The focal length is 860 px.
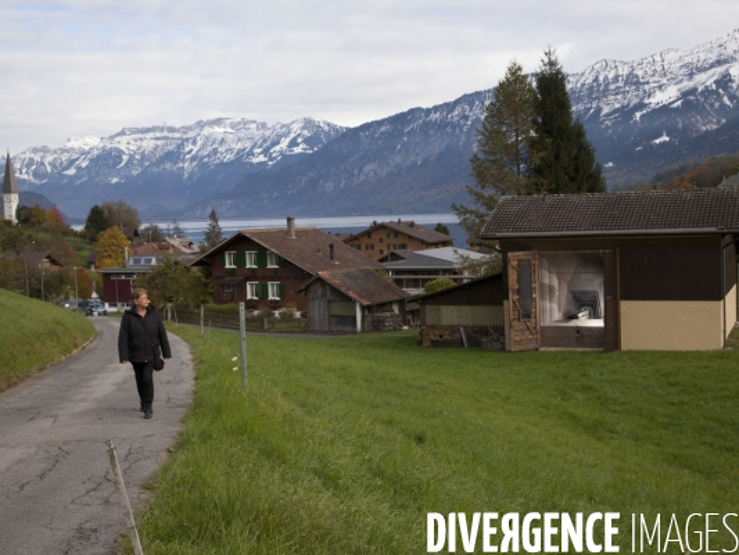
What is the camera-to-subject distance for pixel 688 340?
84.0ft

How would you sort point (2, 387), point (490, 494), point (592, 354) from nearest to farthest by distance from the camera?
point (490, 494), point (2, 387), point (592, 354)

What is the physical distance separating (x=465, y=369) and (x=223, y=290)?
44132 millimetres

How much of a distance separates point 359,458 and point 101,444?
3.06m

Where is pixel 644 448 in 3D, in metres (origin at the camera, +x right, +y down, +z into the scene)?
(4.79, 2.99, 14.97)

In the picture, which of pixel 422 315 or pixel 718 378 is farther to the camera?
pixel 422 315

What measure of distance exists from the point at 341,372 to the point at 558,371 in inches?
269

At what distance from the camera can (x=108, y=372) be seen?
17.9m

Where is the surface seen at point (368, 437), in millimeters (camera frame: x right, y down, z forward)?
(-17, 2006, 10758)

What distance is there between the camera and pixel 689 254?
25.6m

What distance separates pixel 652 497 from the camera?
11444 millimetres

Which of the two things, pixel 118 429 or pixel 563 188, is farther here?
pixel 563 188

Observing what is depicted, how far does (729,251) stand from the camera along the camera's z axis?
2969 centimetres

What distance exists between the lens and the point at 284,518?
666 centimetres

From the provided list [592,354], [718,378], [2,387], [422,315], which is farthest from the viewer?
[422,315]

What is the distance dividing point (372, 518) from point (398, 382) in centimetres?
1150

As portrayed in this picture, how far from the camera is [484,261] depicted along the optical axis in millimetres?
47016

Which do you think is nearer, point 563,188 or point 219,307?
point 563,188

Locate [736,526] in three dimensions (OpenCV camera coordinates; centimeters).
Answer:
(466, 316, 1088)

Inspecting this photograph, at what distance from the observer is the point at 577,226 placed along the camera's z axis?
27094mm

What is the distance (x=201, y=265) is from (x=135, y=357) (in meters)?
56.2

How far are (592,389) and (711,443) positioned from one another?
5.12 metres

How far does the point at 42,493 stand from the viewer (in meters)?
7.92
